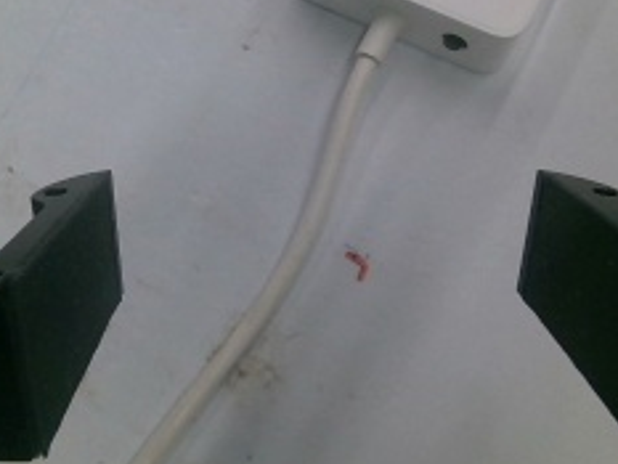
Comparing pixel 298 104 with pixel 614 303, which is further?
pixel 298 104

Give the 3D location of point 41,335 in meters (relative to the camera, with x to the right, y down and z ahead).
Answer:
(-0.036, 0.014, 0.076)

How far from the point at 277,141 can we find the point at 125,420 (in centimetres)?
11.4

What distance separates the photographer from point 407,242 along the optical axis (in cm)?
20.6

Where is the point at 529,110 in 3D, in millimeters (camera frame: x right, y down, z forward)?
(79, -44, 210)

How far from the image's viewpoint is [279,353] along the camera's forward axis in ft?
0.668

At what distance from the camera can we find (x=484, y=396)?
0.198 metres

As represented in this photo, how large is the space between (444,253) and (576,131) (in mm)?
64

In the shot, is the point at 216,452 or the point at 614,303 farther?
the point at 216,452

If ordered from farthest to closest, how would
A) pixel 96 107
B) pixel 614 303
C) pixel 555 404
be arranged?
pixel 96 107 → pixel 555 404 → pixel 614 303

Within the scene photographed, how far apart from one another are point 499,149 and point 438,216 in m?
0.033

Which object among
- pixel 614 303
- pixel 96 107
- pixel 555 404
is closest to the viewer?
pixel 614 303

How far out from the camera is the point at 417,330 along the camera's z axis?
7.96 inches

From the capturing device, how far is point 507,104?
8.30 inches

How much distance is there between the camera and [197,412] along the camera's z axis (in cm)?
20.1

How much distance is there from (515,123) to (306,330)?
10.5 cm

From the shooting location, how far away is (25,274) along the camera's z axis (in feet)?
0.233

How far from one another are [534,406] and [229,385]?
0.102m

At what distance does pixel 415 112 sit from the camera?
21.2 cm

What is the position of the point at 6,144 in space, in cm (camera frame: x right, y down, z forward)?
(-12.1, -3.5, 21.9)

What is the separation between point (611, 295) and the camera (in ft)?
0.292

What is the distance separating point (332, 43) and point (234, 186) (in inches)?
2.62
